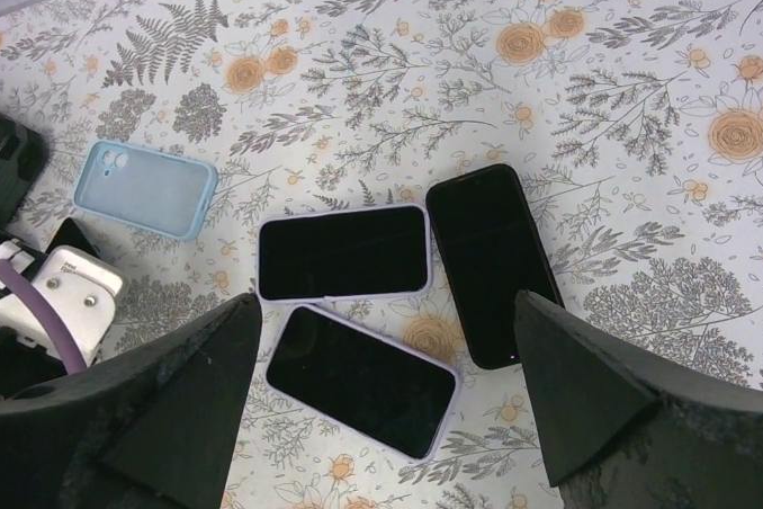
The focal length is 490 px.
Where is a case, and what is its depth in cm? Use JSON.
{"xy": [143, 187], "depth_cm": 47.3}
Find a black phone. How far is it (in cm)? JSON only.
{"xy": [481, 216], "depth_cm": 38.0}
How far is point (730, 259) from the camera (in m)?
0.343
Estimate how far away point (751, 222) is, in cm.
34.5
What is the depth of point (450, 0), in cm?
44.0
